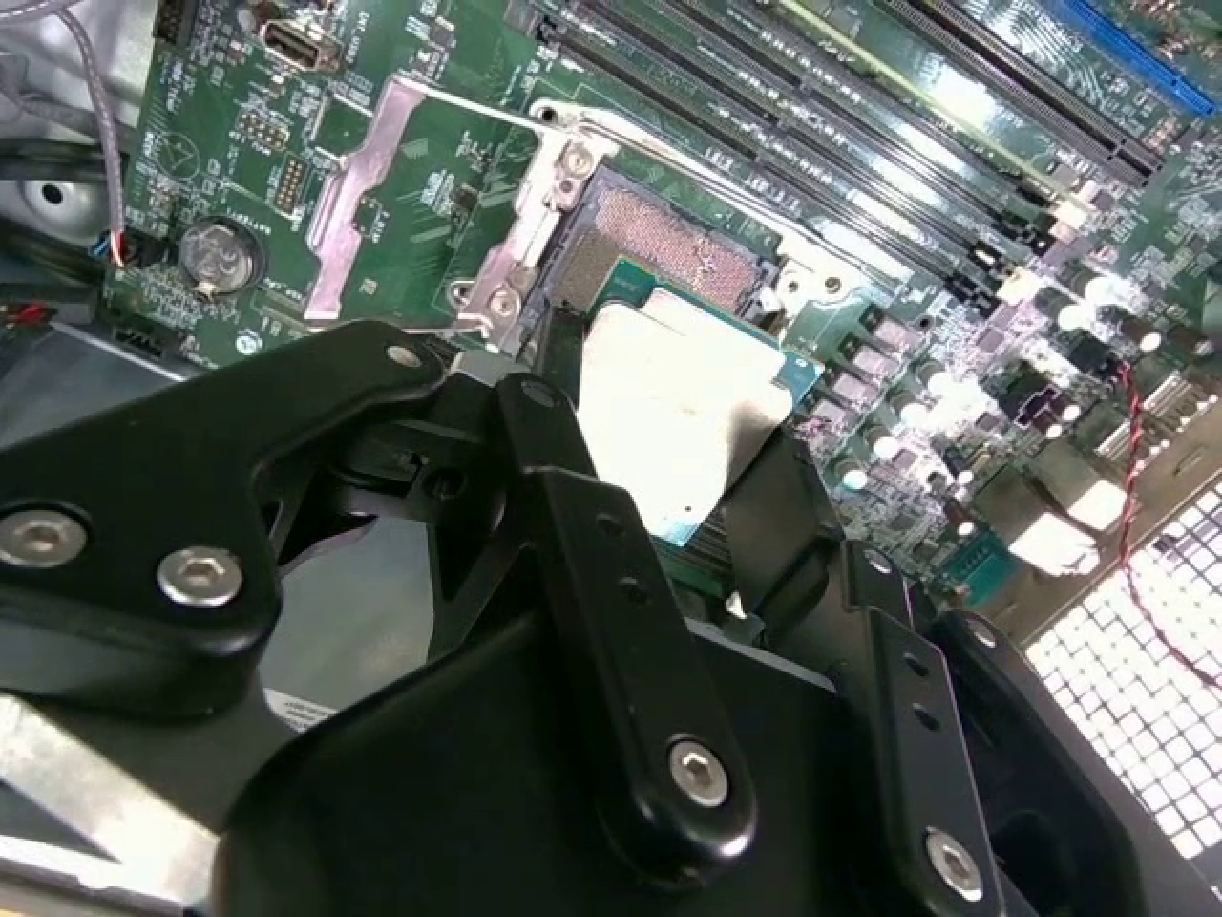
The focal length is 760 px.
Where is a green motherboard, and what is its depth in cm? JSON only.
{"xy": [990, 167], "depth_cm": 20.3}
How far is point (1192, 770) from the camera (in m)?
0.189
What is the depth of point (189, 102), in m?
0.199
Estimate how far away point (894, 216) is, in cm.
21.1
